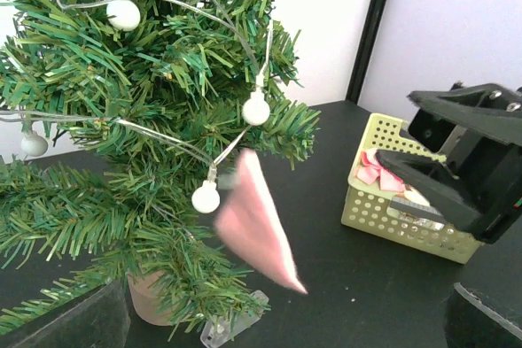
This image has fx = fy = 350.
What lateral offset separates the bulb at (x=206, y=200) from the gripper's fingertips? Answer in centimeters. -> Left: 4.7 cm.
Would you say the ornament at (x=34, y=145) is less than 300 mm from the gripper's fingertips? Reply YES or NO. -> YES.
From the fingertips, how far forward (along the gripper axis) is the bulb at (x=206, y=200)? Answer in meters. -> Approximately 0.099 m.
